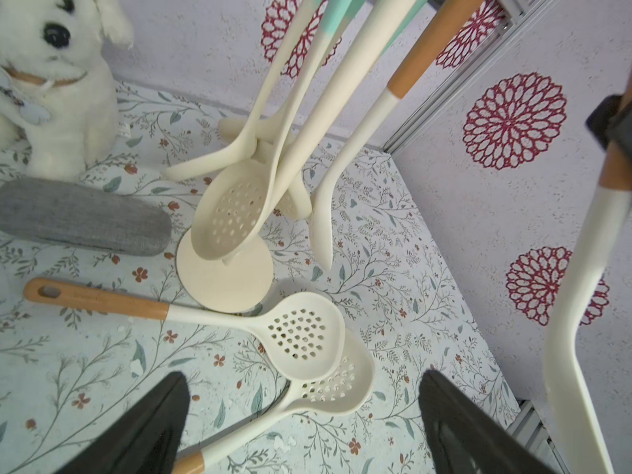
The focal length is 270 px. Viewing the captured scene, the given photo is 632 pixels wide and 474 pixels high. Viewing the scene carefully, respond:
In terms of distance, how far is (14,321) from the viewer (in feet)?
0.786

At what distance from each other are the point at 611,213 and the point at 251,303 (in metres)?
0.346

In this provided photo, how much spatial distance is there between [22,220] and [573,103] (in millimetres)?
920

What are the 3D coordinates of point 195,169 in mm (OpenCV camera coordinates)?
(-108, -57, 234)

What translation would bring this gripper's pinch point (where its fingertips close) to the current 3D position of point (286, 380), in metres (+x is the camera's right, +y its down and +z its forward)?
(-0.037, 0.127, 0.253)

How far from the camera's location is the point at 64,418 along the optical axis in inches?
9.04

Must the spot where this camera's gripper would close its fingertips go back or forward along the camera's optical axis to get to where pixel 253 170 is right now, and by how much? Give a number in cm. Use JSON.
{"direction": "forward", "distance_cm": 16.6}

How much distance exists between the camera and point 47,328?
0.820ft

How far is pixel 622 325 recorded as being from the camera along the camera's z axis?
0.531 meters

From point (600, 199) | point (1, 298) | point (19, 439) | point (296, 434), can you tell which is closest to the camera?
point (600, 199)

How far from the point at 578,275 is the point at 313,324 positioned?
0.957ft

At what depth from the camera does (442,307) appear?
605 millimetres

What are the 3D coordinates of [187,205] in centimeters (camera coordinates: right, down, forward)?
(-19.0, -4.4, 38.5)

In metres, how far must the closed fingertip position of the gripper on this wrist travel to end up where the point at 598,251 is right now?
0.161

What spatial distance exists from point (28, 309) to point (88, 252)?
7.0 cm

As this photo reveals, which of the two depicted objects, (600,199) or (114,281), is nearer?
(600,199)

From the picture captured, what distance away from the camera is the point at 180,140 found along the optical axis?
0.432 metres

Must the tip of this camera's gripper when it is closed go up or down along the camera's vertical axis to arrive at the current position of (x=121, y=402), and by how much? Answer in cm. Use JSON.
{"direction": "down", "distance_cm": 10.1}

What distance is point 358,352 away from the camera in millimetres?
370

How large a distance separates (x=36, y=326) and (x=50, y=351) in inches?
1.08

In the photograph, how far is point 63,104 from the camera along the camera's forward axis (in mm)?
255

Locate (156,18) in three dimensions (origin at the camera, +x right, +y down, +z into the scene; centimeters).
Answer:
(-25.0, -32.1, 40.7)

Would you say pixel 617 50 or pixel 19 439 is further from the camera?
pixel 617 50

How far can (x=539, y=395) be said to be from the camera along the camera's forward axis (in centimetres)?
64.1

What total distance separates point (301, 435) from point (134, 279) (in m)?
0.268

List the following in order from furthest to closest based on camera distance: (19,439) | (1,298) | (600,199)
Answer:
(1,298), (19,439), (600,199)

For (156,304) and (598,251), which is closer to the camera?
(598,251)
